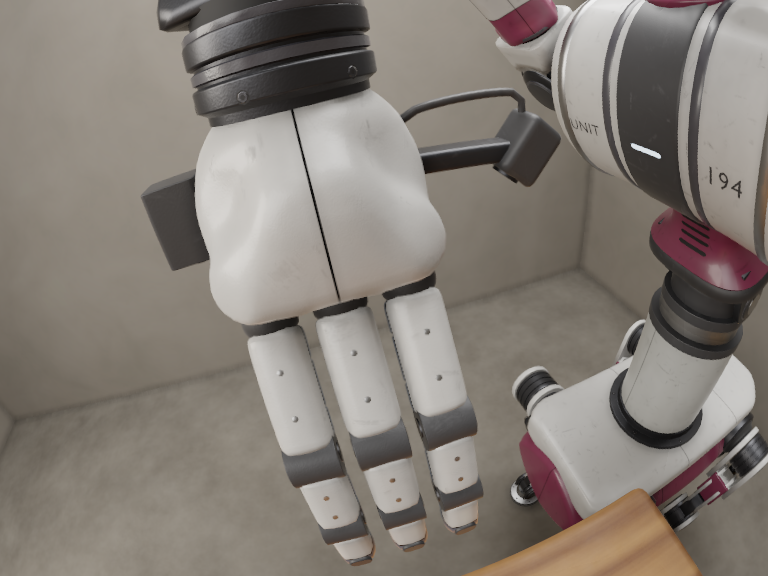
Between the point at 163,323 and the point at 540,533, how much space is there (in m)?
1.572

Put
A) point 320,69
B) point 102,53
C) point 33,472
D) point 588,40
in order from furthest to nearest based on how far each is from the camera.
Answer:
point 33,472, point 102,53, point 588,40, point 320,69

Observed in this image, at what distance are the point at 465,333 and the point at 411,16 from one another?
1264 mm

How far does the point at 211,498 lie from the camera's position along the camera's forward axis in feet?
3.595

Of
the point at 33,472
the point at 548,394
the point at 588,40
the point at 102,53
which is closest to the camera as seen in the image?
the point at 588,40

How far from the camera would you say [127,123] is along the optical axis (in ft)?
3.271

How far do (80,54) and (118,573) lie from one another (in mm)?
1746

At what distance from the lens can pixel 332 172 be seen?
0.089m

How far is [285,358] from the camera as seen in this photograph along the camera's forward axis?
0.110 meters

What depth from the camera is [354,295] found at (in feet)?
0.348

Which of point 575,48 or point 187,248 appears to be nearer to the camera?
point 187,248

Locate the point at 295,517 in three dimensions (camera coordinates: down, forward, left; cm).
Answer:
(71.7, 102.8, 27.6)

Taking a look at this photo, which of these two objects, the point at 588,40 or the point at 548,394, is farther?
the point at 548,394

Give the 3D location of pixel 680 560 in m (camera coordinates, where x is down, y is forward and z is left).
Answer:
(0.235, 0.199, -0.255)

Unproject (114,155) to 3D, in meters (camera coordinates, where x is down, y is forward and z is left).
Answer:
(-0.455, 1.035, 0.925)

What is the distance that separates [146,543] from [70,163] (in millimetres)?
1354

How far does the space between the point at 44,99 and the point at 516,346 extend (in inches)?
80.40

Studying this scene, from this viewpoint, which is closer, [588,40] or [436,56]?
[588,40]

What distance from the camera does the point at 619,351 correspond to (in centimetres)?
83.4

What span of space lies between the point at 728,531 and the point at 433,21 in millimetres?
1918

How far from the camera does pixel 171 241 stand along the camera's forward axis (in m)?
0.119

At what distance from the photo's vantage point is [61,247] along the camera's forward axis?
1120 mm

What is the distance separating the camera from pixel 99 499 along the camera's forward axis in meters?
1.069
